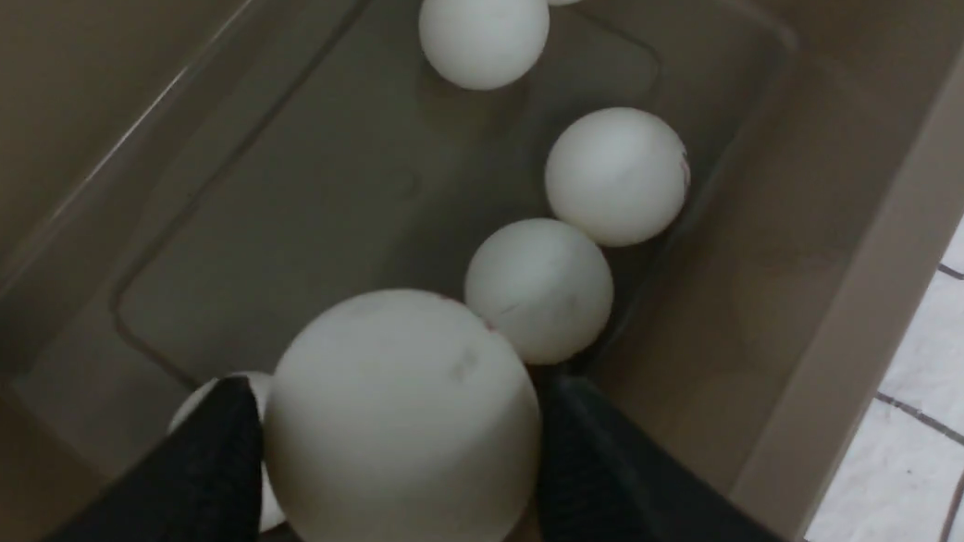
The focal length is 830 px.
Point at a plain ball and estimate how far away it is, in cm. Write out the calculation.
Pixel: (485, 6)
Edges: (419, 23), (549, 23)
Apparent size = 549 - 419 = 130 px
Real size ≈ 4.3 cm
Distance = focal length × real size / apparent size = 830 × 4.3 / 130 = 27.5 cm
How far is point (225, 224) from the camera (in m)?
0.278
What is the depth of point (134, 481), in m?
0.087
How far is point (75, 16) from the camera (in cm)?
24.0
